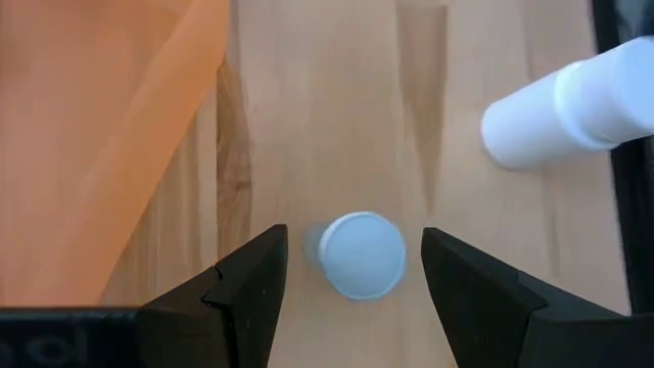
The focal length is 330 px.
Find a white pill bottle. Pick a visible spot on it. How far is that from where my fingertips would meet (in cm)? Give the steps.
Where the fingertips would meet: at (360, 244), depth ≈ 11.0 cm
White pill bottle: at (360, 255), depth ≈ 10.3 cm
Forward = object depth - fingertip depth = 10.3 - 11.0 = -0.7 cm
Right of the fingertips ≈ -0.1 cm
Down from the fingertips ≈ 0.2 cm
Total distance = sqrt(forward^2 + right^2 + down^2) = sqrt((-0.7)^2 + (-0.1)^2 + 0.2^2) = 0.7 cm
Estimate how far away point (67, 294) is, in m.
0.134
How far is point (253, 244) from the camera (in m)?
0.091
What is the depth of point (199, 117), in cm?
15.5
